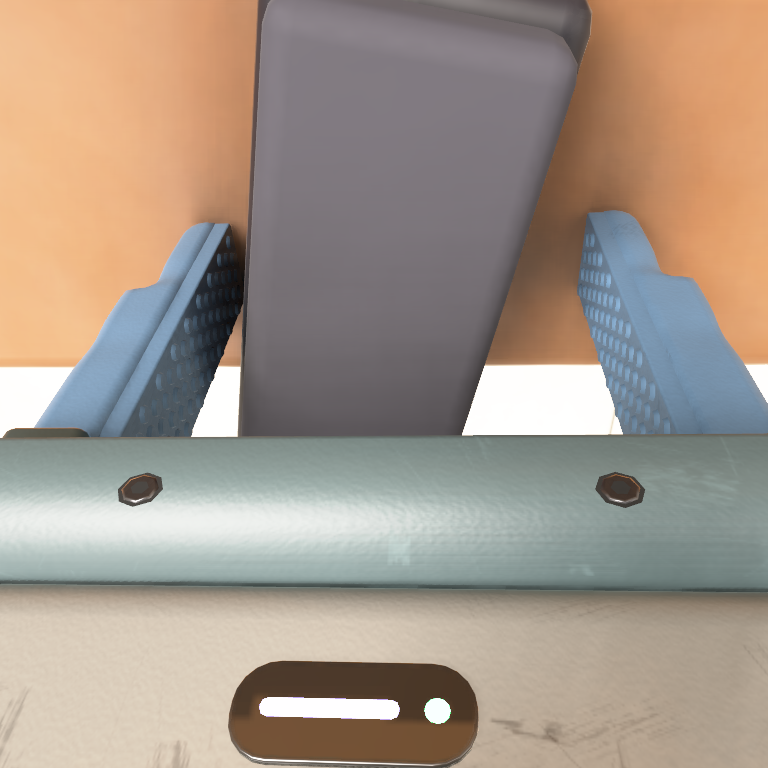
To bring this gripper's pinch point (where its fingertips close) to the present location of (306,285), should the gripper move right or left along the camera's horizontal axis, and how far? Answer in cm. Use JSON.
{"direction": "left", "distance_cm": 1.8}

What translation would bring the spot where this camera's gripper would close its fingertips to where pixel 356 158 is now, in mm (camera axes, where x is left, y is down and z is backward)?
(9, -4, 58)

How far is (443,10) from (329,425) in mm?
74

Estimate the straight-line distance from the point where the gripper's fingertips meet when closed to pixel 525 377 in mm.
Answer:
990

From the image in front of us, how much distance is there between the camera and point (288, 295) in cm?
11.8

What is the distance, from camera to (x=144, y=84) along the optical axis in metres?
0.140

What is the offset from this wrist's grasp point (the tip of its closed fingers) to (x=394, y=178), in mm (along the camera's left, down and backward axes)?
(4, -1, 57)

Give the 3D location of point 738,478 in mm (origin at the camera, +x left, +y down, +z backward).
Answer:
(-36, 10, -71)

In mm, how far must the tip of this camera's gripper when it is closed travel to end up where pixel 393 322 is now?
45

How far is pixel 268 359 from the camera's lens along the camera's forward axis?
12.7 centimetres

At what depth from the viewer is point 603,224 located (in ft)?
0.480

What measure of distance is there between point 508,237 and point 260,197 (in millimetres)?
39

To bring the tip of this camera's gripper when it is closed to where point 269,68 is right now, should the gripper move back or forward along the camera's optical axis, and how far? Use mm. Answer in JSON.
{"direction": "back", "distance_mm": 65}

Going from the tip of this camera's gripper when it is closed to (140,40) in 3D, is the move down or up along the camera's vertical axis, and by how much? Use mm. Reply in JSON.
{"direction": "up", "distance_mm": 37}

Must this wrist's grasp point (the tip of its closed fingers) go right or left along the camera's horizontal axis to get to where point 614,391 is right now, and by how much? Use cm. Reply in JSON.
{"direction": "right", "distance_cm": 3.7}

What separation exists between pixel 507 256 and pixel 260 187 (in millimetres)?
40

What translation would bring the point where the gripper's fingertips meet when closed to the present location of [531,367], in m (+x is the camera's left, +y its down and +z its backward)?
(-0.230, 0.003, -0.951)

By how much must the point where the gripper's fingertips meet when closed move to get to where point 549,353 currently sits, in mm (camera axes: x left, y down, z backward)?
(-37, 22, -15)

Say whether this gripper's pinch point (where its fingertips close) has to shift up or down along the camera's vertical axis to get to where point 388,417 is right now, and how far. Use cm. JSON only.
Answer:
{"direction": "down", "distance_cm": 3.6}

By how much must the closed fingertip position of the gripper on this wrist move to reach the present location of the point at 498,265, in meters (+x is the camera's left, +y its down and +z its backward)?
(-0.013, 0.010, 0.048)
